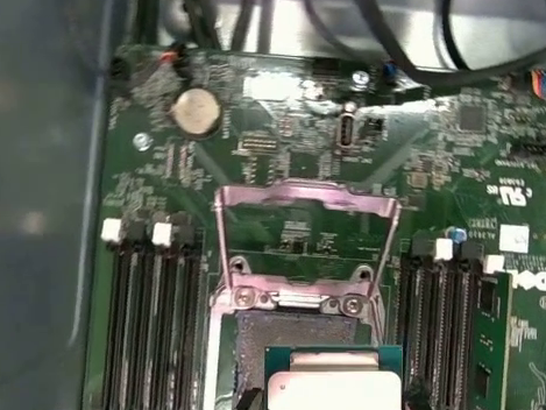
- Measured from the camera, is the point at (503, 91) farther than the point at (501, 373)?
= Yes.
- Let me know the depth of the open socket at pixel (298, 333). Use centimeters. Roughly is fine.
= 20
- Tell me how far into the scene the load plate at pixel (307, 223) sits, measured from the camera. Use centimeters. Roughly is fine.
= 20
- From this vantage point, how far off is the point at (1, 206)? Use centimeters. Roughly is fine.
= 15
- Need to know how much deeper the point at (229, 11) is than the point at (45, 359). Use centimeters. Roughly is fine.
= 5
